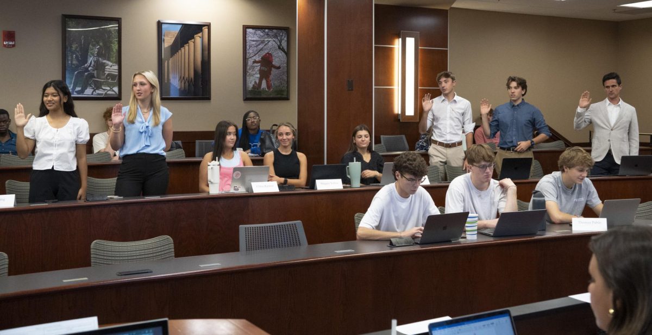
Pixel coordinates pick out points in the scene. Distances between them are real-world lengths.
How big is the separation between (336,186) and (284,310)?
2.32 meters

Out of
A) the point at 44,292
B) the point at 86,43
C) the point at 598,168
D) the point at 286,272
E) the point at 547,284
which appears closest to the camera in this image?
the point at 44,292

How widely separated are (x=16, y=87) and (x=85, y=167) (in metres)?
5.14

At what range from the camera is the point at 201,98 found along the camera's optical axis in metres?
9.91

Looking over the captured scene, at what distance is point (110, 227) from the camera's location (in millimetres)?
4250

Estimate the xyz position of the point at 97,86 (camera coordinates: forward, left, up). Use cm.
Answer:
(929, 332, 117)

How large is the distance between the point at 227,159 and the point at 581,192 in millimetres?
2785

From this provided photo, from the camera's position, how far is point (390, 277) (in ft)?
10.2

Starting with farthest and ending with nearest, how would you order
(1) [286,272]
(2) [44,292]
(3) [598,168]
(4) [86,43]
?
(4) [86,43] > (3) [598,168] > (1) [286,272] > (2) [44,292]

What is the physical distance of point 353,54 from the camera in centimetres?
679

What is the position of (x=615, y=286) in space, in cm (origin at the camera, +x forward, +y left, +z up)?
(121, -55, -22)

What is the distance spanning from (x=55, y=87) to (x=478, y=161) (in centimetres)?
288

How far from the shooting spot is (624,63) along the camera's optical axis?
12930 millimetres

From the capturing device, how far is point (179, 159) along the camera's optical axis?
7.13 meters

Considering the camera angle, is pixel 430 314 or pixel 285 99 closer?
pixel 430 314

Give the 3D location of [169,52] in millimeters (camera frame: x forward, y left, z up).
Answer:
(9680, 2362, 1738)

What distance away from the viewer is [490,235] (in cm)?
354

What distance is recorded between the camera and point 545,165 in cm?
928

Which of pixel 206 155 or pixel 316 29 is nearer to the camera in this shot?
pixel 206 155

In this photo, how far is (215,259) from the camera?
9.85 ft

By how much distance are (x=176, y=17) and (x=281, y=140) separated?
192 inches

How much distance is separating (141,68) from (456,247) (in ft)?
24.2

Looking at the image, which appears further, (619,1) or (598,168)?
(619,1)
